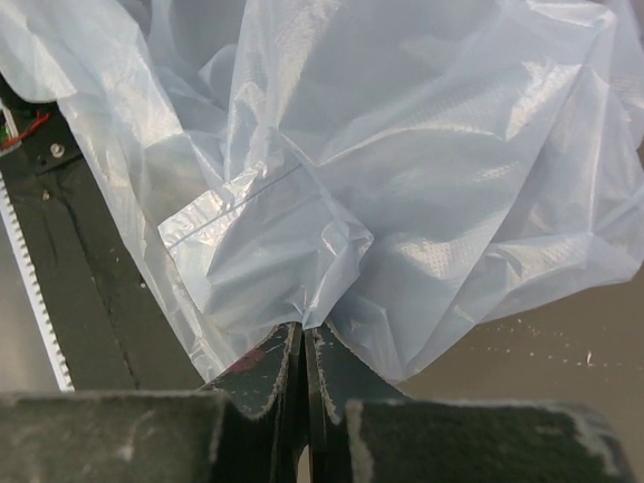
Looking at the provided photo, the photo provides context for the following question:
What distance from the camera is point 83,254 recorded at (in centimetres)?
43.5

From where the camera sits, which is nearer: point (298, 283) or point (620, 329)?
point (298, 283)

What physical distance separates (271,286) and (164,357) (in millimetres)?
322

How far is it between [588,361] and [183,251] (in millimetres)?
396

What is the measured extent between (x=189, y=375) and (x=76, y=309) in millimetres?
131

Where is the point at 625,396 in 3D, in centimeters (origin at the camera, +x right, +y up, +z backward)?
(26.3, -13.4, -37.5)

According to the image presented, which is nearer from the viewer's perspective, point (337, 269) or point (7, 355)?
point (337, 269)

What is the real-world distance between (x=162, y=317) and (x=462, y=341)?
0.924 feet

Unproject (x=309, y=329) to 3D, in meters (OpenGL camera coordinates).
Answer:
(-0.003, -0.023, -0.115)

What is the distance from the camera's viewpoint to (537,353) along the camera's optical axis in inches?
15.34

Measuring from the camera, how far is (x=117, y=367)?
0.400m

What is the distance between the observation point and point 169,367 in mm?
399

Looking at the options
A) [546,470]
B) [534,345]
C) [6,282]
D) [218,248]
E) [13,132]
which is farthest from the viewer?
[13,132]

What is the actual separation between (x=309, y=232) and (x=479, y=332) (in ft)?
1.046

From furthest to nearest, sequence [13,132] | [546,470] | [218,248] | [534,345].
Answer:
[13,132] → [534,345] → [218,248] → [546,470]

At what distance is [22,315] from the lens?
0.422 m

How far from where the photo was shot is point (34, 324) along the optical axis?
0.419 metres

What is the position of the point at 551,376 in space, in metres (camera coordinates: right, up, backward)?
(0.203, -0.119, -0.383)

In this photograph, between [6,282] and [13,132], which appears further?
[13,132]

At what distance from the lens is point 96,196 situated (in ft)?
1.494

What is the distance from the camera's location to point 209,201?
12.0cm

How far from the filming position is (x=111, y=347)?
0.405 metres

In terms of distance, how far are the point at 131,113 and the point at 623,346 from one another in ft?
1.422
